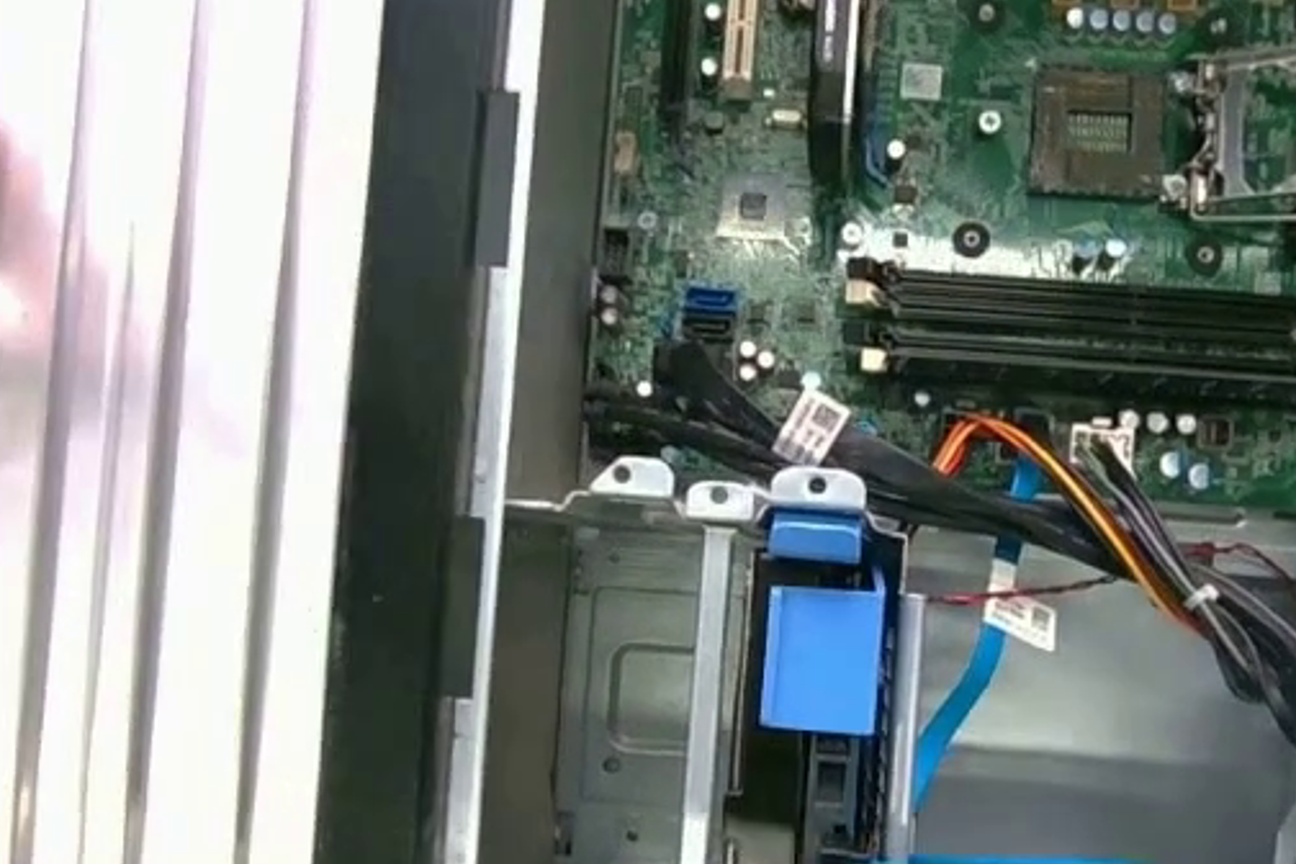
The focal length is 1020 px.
- I need the width of the square chip @ x=1096, y=137.
- The physical width of the square chip @ x=1096, y=137 comes out to 4.0 cm.
- What's the distance to the green motherboard @ x=1022, y=137 from the camera position?
- From the viewpoint of this photo, the green motherboard @ x=1022, y=137 is 32.9 cm away.
- What's the camera's distance to the square chip @ x=1096, y=137?
- The camera is separated from the square chip @ x=1096, y=137 by 32.7 cm.
